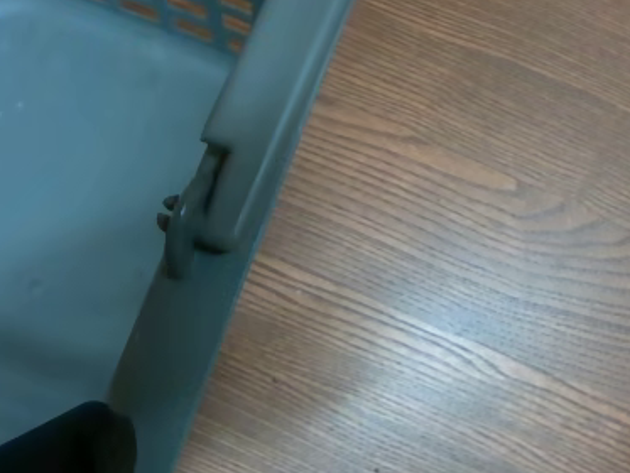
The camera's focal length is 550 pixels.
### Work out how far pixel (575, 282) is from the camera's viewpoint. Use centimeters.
Roughly 37.8 cm.

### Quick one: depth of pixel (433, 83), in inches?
Looks like 15.9 in.

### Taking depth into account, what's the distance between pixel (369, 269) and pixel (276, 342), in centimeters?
I'd say 8.0 cm.

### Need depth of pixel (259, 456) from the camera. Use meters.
It's about 0.366 m away.

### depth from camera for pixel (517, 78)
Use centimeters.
40.3 cm, roughly.

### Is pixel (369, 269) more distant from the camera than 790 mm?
no

